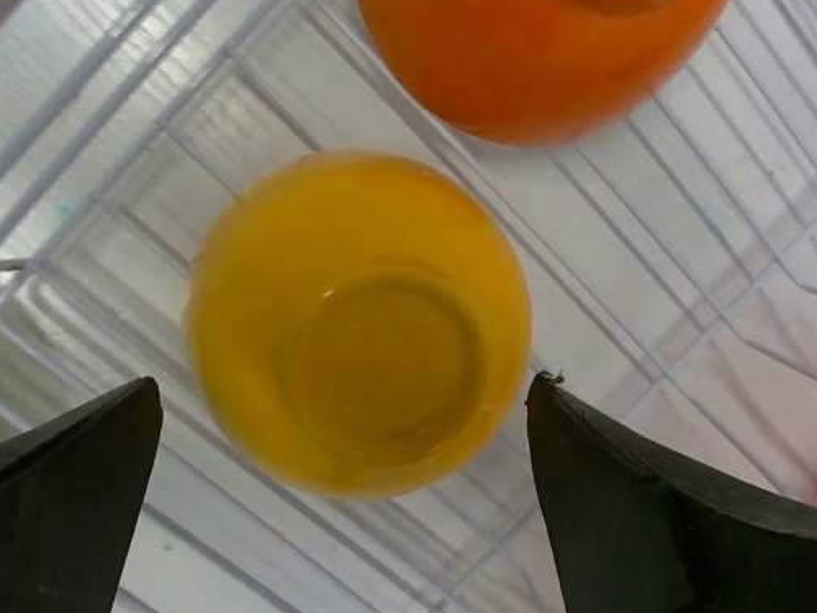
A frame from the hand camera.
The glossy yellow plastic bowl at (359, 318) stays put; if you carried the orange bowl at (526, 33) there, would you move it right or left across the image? left
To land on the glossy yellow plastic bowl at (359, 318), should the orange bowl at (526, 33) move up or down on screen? down
